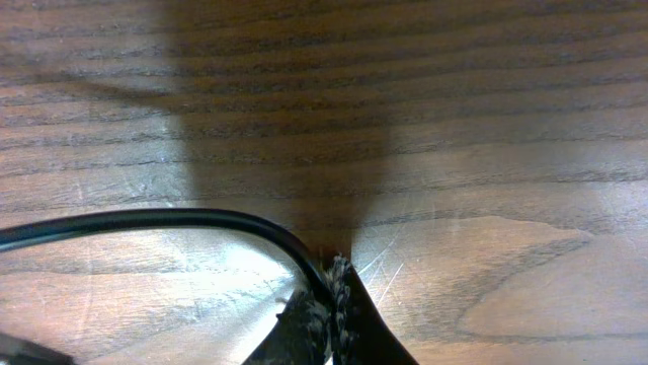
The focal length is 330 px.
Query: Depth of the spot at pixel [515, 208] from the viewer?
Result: 0.089 meters
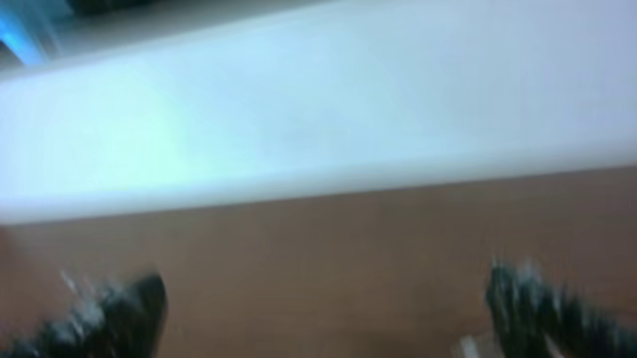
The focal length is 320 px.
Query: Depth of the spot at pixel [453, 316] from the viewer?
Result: 0.382 meters
